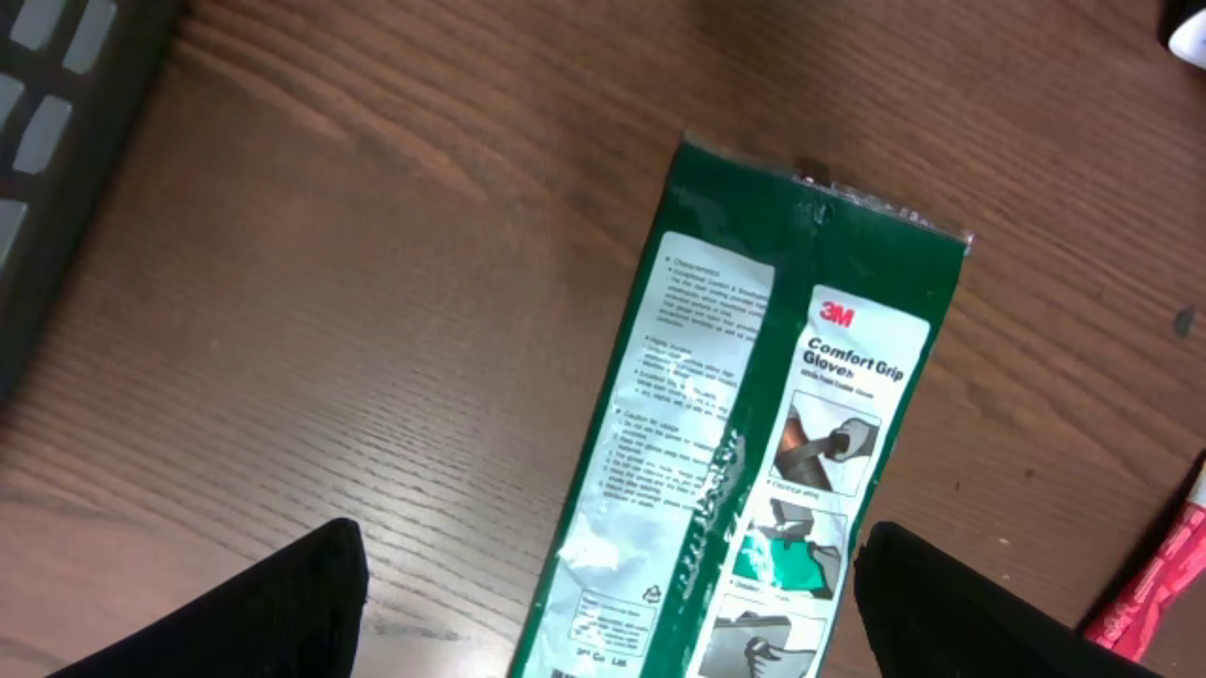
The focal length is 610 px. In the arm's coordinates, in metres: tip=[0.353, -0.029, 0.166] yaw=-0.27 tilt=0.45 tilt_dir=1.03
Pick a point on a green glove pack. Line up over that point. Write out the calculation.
Green glove pack: pixel (794, 289)
Going straight down, the gripper lands at: (552, 407)
Error right in the image ≈ 0.103 m
Error up in the image ≈ 0.053 m
Image right, in the arm's axes = (cos(yaw), sin(yaw)) = (cos(-0.27), sin(-0.27)) = (0.964, -0.267)
Image up, in the arm's axes = (-sin(yaw), cos(yaw)) = (0.267, 0.964)
Move = error right * image right + error up * image up = 0.103 * (0.964, -0.267) + 0.053 * (0.267, 0.964) = (0.113, 0.024) m
Goal = tip + move = (0.353, -0.029) + (0.113, 0.024) = (0.466, -0.005) m
Distance to move = sqrt(0.113^2 + 0.024^2) = 0.116 m
Lined up before moving (within 0.02 m)? 0.116 >= 0.02, so no
